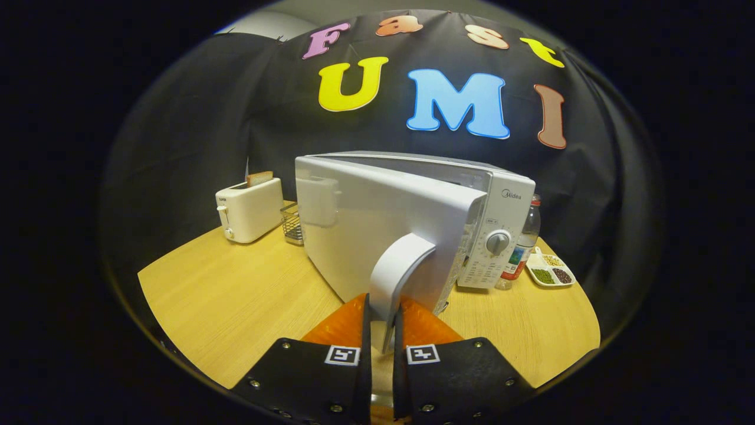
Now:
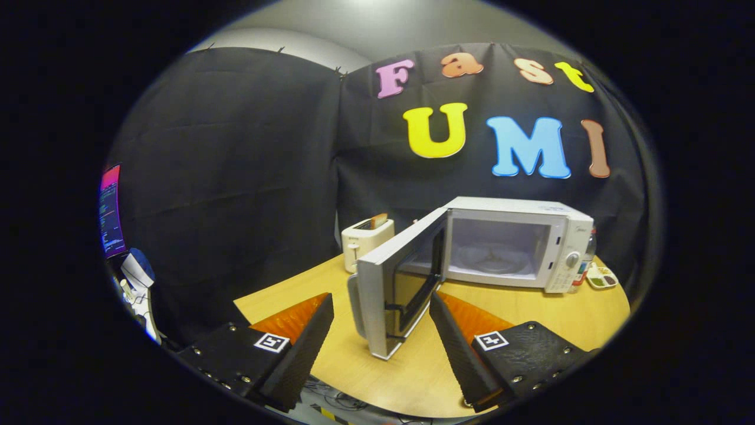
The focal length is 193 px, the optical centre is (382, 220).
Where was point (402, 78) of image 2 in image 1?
[332, 39]
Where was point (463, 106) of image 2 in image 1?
[384, 59]
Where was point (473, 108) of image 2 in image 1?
[397, 62]
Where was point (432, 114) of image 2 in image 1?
[348, 69]
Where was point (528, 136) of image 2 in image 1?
[458, 89]
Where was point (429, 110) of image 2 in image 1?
[347, 64]
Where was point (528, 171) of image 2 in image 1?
[453, 126]
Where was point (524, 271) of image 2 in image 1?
hidden
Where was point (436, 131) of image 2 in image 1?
[348, 85]
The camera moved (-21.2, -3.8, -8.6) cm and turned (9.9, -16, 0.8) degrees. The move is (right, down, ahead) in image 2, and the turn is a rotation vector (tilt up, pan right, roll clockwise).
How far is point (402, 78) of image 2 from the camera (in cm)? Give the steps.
In image 1: (332, 39)
Lens distortion: too large to triangulate
Depth by eye ≈ 80.3 cm
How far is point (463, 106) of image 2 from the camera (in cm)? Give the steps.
In image 1: (384, 59)
Lens distortion: too large to triangulate
Depth by eye ≈ 67.6 cm
